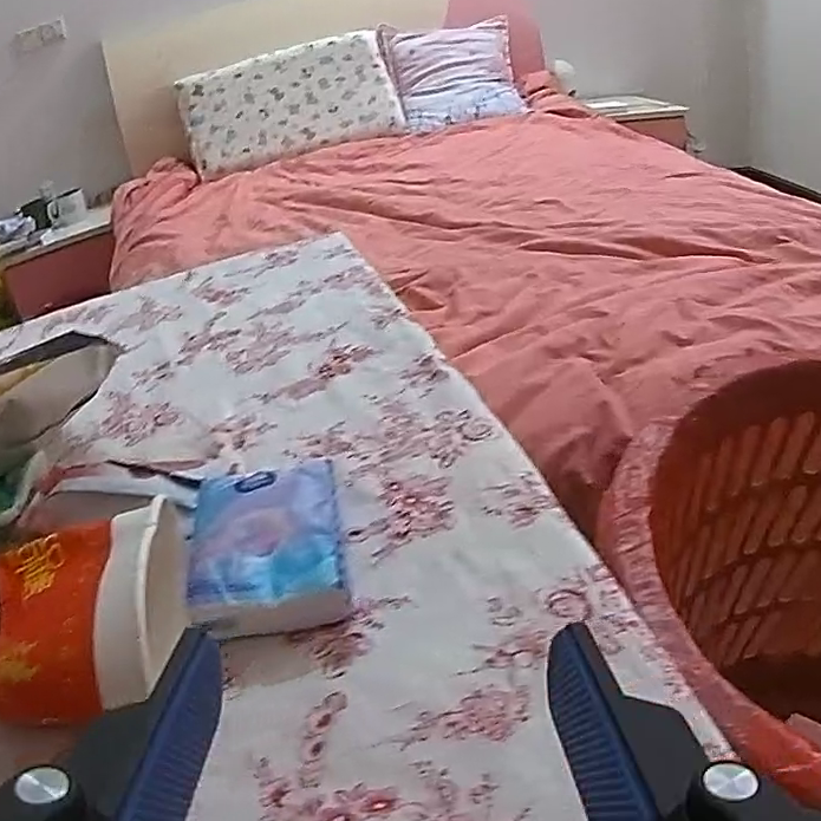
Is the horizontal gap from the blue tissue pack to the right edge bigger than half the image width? yes
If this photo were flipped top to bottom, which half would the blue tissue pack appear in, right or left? left
